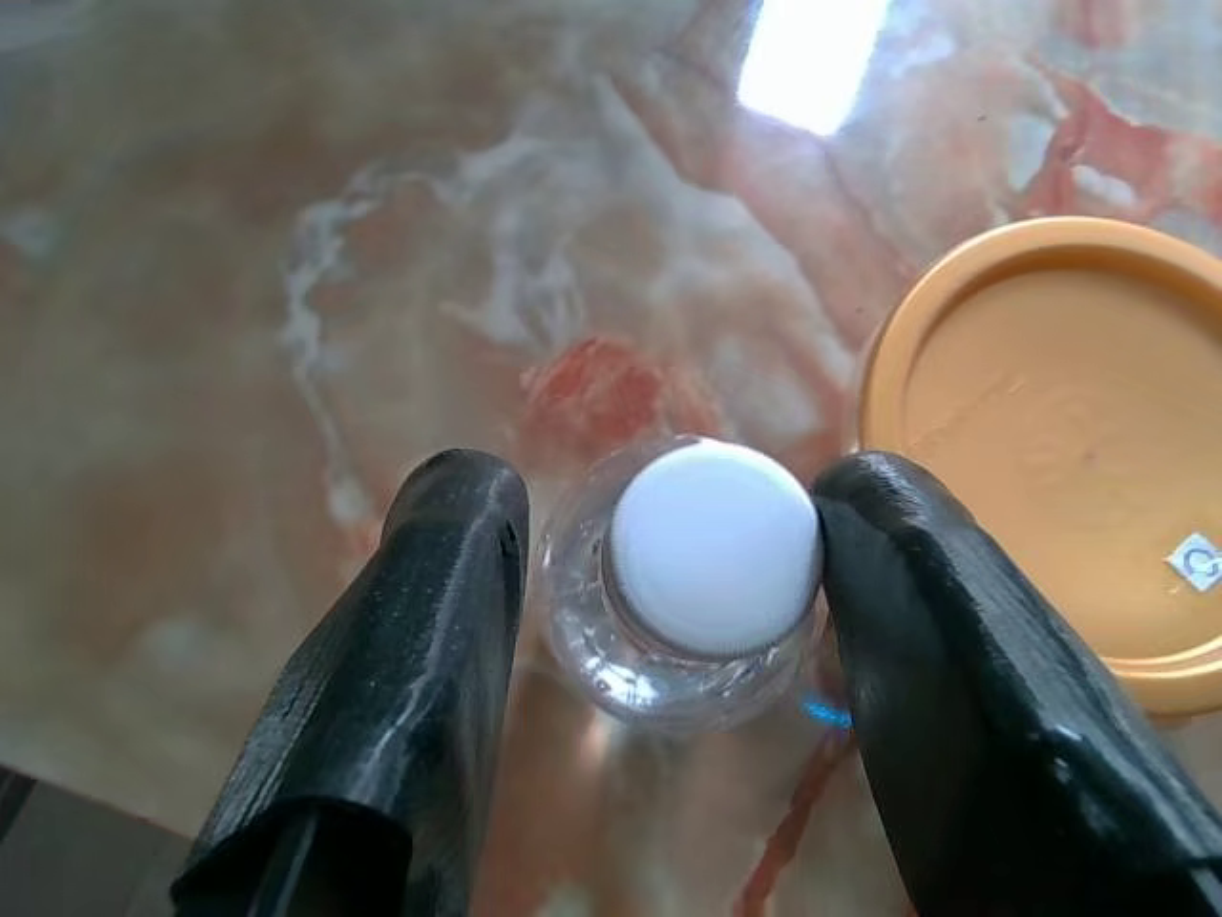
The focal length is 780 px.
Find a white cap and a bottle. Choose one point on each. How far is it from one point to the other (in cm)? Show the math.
White cap: pixel (715, 526), depth ≈ 9.6 cm
Bottle: pixel (680, 558), depth ≈ 9.4 cm
Difference in the image plane ≈ 0.6 cm
Depth difference = 9.6 − 9.4 = 0.2 cm
Straight-line distance = √(difference in the image plane² + depth difference²) = √(0.6² + 0.2²) = 0.6 cm
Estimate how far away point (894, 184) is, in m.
0.265
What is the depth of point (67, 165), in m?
0.252
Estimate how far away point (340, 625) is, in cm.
6.5
